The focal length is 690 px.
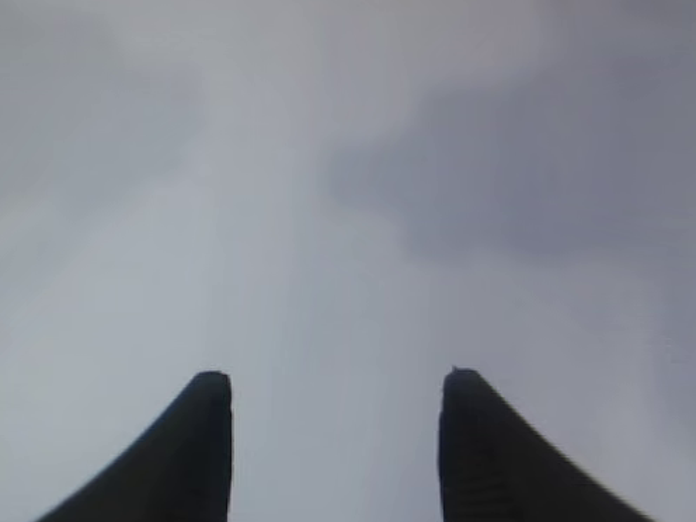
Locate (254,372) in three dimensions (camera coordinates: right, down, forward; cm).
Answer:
(-3.6, 4.3, 26.6)

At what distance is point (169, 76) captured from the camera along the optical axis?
254 millimetres

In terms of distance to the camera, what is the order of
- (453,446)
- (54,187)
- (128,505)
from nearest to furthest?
(128,505) < (453,446) < (54,187)

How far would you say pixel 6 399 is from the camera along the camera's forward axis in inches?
10.13

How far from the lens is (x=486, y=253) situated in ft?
0.890

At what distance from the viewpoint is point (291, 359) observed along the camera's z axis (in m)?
0.267

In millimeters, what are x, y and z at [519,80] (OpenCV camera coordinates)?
(66, -69, 267)

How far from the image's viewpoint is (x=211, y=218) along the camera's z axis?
0.851 feet

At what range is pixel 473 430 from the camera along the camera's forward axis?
0.098m

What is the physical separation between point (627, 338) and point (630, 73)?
104mm

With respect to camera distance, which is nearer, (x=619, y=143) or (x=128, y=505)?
(x=128, y=505)

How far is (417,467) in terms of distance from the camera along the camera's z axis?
10.85 inches

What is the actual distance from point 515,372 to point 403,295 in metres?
0.054

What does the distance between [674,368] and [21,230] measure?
0.845 feet

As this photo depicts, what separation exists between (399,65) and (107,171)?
11.7cm

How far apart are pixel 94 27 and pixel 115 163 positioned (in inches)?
1.97

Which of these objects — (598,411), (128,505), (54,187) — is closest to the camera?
(128,505)

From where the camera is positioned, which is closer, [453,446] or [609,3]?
[453,446]

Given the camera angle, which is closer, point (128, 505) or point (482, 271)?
point (128, 505)

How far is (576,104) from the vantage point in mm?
270

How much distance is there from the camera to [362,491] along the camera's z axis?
0.900ft

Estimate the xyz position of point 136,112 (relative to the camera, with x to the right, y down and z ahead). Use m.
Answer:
(-0.079, -0.055, 0.253)

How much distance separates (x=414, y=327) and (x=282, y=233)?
0.063m
